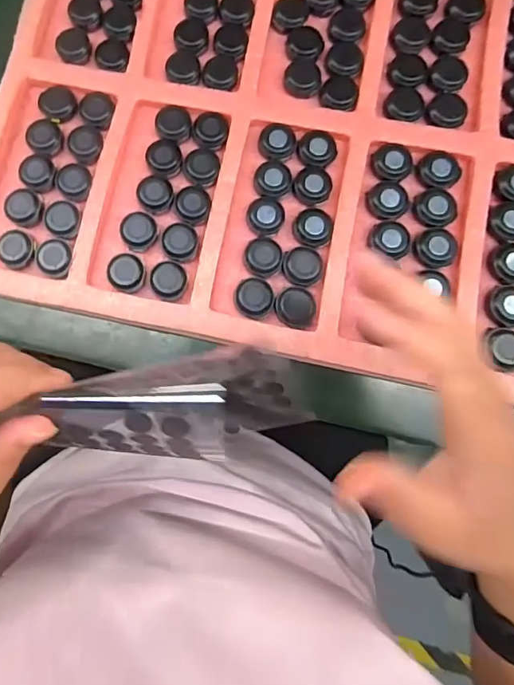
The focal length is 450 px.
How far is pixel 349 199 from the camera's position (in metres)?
0.35

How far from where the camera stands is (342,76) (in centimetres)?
35.3

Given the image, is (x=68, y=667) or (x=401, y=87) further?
(x=401, y=87)

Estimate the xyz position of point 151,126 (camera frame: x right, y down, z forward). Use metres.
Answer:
(-0.088, -0.181, 0.337)

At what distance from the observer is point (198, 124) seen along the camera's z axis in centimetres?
33.6

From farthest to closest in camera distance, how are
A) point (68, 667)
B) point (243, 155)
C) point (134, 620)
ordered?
point (243, 155)
point (134, 620)
point (68, 667)

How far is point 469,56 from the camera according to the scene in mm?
368

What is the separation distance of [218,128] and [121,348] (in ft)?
0.63

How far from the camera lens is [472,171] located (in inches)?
14.32

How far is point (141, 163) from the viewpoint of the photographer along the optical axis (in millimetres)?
340

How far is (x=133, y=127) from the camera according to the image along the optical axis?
0.33m

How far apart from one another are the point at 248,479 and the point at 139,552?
0.14m

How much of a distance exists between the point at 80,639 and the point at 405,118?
40.2cm

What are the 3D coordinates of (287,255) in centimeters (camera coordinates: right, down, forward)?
(1.9, -7.1, 34.3)

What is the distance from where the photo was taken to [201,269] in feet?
1.10

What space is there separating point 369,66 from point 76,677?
43.3 cm

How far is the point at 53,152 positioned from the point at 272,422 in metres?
0.28

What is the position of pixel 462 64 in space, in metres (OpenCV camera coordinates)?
(0.162, -0.229, 0.363)

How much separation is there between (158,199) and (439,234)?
215 millimetres

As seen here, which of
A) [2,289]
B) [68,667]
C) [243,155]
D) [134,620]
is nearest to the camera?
[68,667]

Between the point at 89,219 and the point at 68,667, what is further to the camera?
the point at 89,219

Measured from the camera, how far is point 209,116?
338 millimetres

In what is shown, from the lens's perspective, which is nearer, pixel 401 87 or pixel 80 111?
pixel 80 111
